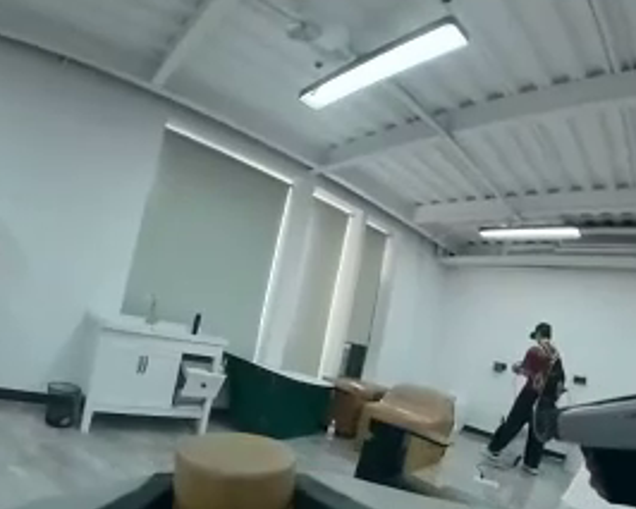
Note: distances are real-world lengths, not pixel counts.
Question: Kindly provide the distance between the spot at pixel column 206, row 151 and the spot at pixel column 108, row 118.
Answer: 0.97 metres.

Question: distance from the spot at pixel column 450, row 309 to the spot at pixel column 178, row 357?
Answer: 4.73 metres.

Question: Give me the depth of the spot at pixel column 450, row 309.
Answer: 5.91 metres.

